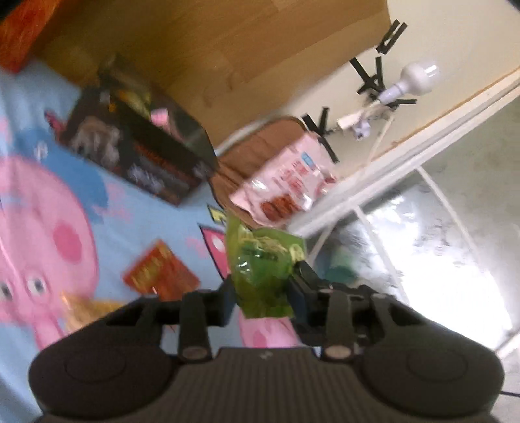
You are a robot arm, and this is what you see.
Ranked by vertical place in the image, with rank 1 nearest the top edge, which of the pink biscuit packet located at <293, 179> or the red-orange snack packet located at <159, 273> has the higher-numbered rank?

the red-orange snack packet

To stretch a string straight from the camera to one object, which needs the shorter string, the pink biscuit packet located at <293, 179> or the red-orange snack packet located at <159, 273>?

the red-orange snack packet

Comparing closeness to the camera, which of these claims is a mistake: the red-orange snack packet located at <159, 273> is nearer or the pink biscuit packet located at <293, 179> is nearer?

the pink biscuit packet is nearer

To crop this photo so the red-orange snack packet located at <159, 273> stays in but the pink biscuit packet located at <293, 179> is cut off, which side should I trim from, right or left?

right

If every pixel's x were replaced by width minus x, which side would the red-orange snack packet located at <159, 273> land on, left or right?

right

